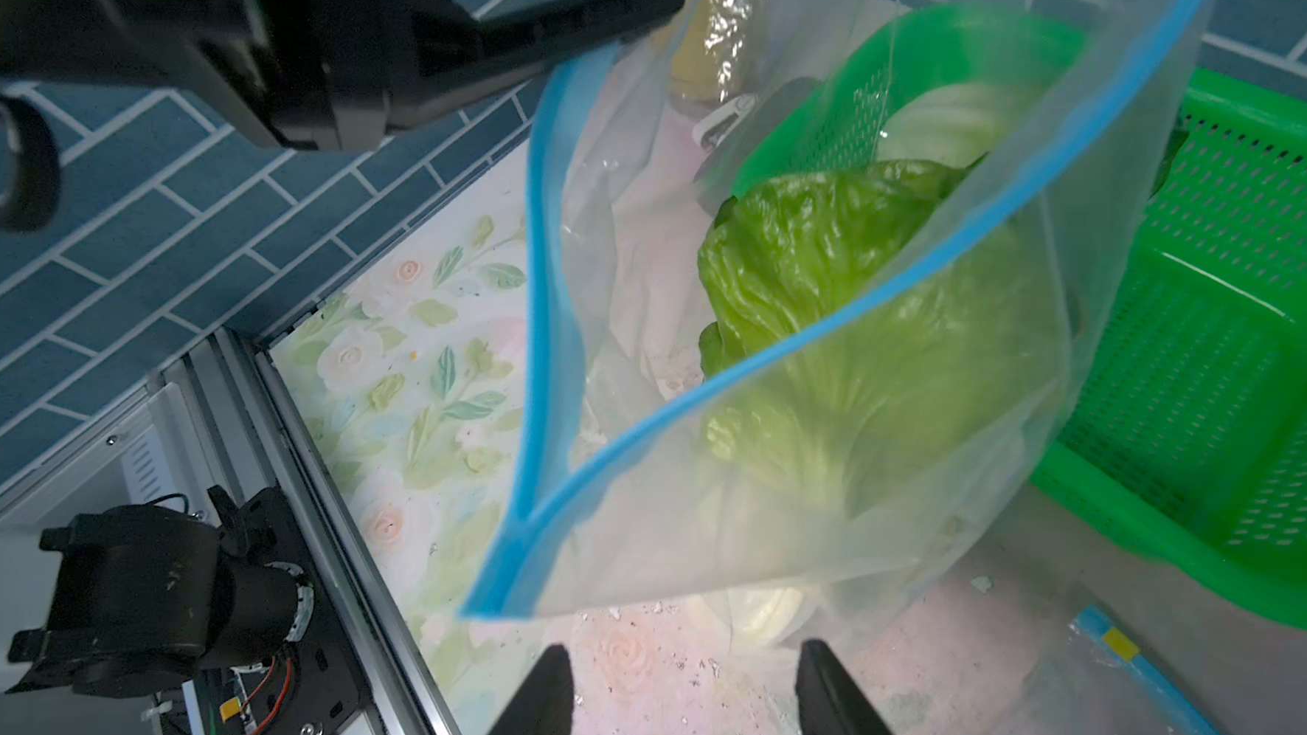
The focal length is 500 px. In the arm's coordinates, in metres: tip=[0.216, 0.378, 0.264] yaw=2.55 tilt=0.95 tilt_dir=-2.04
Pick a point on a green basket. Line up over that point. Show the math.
Green basket: at (1212, 452)
Spot straight below the gripper: (742, 657)
Gap right in the image ≈ 0.298 m
Gap up in the image ≈ 0.107 m
Image right, in the arm's axes = (cos(yaw), sin(yaw)) = (cos(2.55), sin(2.55)) = (-0.830, 0.558)
Image up, in the arm's axes = (-sin(yaw), cos(yaw)) = (-0.558, -0.830)
Move = gap right * image right + gap up * image up = 0.298 * (-0.830, 0.558) + 0.107 * (-0.558, -0.830) = (-0.307, 0.077) m
New position = tip + move = (0.216, 0.378) + (-0.307, 0.077) = (-0.091, 0.455) m
Distance to move = sqrt((-0.307)^2 + 0.077^2) = 0.317 m
Lined up already (within 0.02 m)? 0.317 >= 0.02, so no
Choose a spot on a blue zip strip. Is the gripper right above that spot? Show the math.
Blue zip strip: at (1153, 677)
Spot straight below the gripper: (742, 657)
Gap right in the image ≈ 0.222 m
Gap up in the image ≈ -0.008 m
Image right, in the arm's axes = (cos(yaw), sin(yaw)) = (cos(2.55), sin(2.55)) = (-0.830, 0.558)
Image up, in the arm's axes = (-sin(yaw), cos(yaw)) = (-0.558, -0.830)
Move = gap right * image right + gap up * image up = 0.222 * (-0.830, 0.558) + (-0.008) * (-0.558, -0.830) = (-0.180, 0.131) m
New position = tip + move = (0.216, 0.378) + (-0.180, 0.131) = (0.036, 0.509) m
Distance to move = sqrt((-0.180)^2 + 0.131^2) = 0.223 m
Lined up (within 0.02 m)? 0.223 >= 0.02, so no
